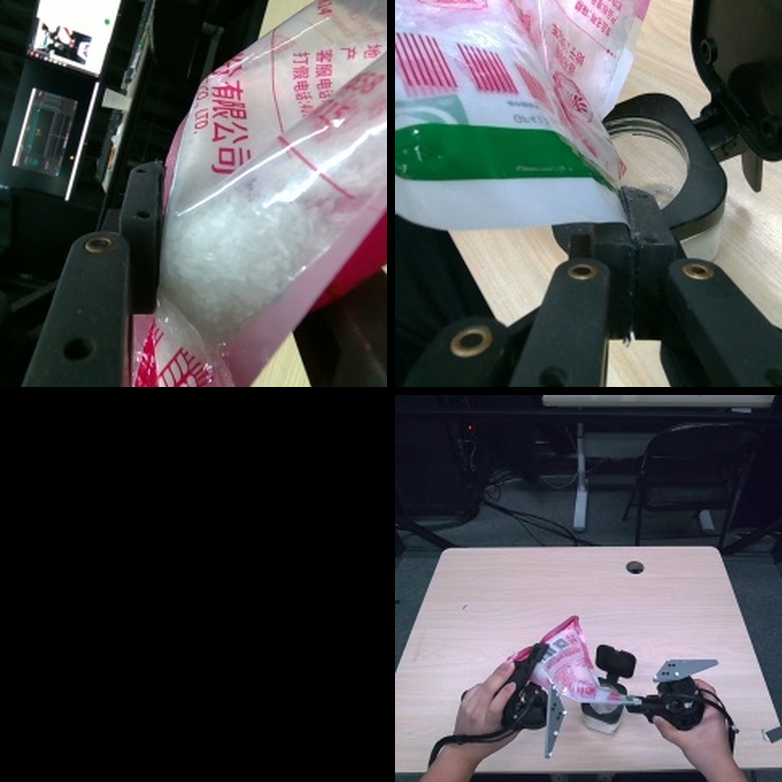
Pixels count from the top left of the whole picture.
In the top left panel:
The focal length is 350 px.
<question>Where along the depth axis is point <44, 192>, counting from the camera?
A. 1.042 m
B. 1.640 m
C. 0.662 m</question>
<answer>B</answer>
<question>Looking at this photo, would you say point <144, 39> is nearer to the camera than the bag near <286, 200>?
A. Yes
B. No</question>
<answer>B</answer>
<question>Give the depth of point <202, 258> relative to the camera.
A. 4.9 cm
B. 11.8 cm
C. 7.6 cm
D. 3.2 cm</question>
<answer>C</answer>
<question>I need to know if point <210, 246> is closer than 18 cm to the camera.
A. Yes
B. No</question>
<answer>A</answer>
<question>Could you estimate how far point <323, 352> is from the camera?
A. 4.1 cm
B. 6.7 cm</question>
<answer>B</answer>
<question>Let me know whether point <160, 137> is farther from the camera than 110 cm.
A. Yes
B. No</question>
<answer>A</answer>
